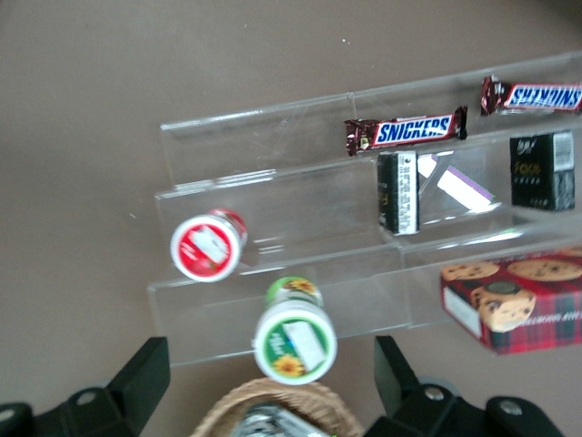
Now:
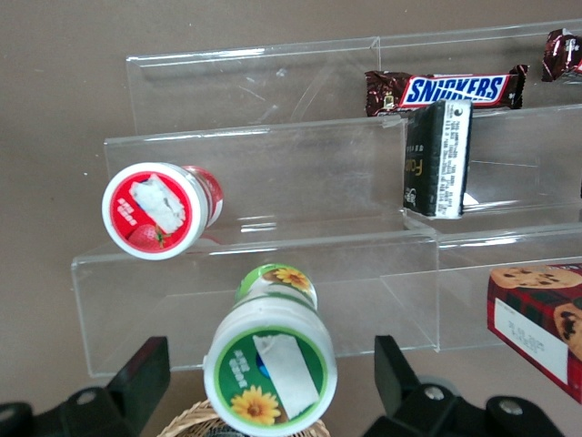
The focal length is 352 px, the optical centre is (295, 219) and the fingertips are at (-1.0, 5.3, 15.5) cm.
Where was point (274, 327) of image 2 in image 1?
[294, 317]
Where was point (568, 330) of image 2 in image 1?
[477, 304]
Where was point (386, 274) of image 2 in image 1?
[368, 276]
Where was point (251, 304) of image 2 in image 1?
[278, 305]
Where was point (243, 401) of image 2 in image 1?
[280, 363]
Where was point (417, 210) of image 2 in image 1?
[388, 228]
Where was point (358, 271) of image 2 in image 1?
[348, 276]
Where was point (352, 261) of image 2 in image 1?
[343, 269]
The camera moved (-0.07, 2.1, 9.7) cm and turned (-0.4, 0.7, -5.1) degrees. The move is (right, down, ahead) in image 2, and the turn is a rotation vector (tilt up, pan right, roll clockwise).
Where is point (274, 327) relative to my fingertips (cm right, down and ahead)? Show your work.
In image 1: (294, 317)
Lens distortion: small
Corrected for the turn = (294, 317) rotated by (0.4, -0.7, 5.1) degrees = (281, 314)
Shift in y = 314 - 327 = -13 px
Pixels from centre = 314 - 219 = 95 px
Depth = (focal length * move down - pixels from centre * move ahead) / shift = (352 * 2.1 - 95 * 9.7) / (-13) = (739.2 - 921.5) / (-13) = -182.3 / (-13) = 14.0 cm
Right of the camera = (x - centre x) * depth / focal length = (274 - 295) * 14.0 / 352 = -0.8 cm
Down from the camera = (y - centre y) * depth / focal length = (327 - 219) * 14.0 / 352 = 4.3 cm
Offset = (right, down, depth) - fingertips = (-0.8, 4.3, 14.0) - (-1.0, 5.3, 15.5) = (0.2, -1.0, -1.5) cm
Would closing now pinch that exact spot? maybe
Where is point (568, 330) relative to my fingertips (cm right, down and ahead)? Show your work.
In image 1: (477, 304)
Lens distortion: small
Corrected for the turn = (477, 304) rotated by (0.4, -0.7, 5.1) degrees = (463, 316)
Shift in x = 463 - 568 = -105 px
Pixels from centre = 463 - 295 = 168 px
Depth = (focal length * move right - pixels from centre * move ahead) / shift = (352 * (-0.07) - 168 * 9.7) / (-105) = (-24.64 - 1629.6) / (-105) = -1654.24 / (-105) = 15.8 cm
Right of the camera: about 12.5 cm
Down from the camera: about 5.0 cm
Offset = (right, down, depth) - fingertips = (12.5, 5.0, 15.8) - (-1.0, 5.3, 15.5) = (13.5, -0.3, 0.3) cm
Would closing now pinch that exact spot? no
